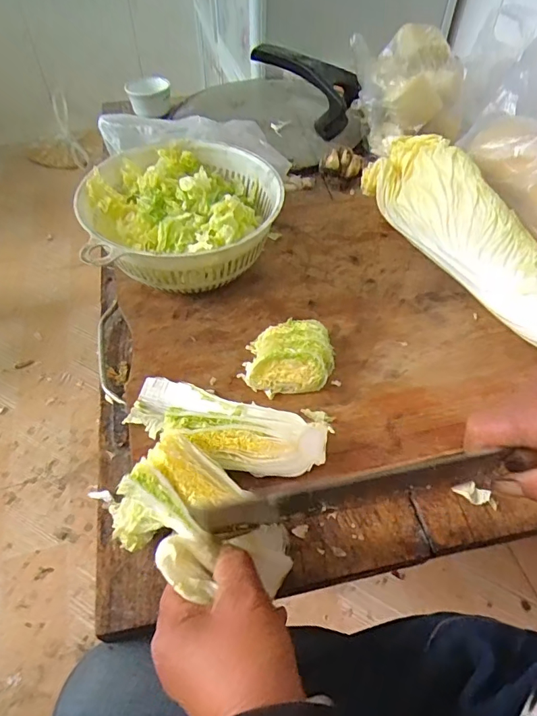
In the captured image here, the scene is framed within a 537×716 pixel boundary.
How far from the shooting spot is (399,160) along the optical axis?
0.562 metres

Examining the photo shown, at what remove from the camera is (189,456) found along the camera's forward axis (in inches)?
13.31

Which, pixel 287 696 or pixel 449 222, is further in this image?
pixel 449 222

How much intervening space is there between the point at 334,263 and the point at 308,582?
0.345 meters

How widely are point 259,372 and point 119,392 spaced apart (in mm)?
139

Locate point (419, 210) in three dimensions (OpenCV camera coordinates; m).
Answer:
(0.165, -0.160, 0.500)

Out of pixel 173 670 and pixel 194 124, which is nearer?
pixel 173 670

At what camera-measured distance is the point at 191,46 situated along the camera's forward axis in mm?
1336

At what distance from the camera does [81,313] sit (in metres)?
1.113

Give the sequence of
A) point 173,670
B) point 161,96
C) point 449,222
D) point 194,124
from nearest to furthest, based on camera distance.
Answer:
point 173,670
point 449,222
point 194,124
point 161,96

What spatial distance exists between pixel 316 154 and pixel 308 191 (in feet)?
0.302

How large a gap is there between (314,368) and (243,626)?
225mm

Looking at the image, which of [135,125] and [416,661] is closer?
[416,661]

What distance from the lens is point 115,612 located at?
326 mm

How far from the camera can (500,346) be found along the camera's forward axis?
46.2 centimetres

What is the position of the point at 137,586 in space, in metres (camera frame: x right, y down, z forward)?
(-0.096, 0.167, 0.338)

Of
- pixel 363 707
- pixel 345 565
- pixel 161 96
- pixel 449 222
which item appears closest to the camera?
pixel 363 707

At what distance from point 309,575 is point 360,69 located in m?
0.723

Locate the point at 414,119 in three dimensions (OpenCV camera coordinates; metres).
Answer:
(0.211, -0.344, 0.664)

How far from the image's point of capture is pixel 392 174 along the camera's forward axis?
553 millimetres

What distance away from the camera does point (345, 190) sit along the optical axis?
0.664m

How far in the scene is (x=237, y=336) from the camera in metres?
0.466

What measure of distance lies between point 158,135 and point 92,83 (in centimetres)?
126.8
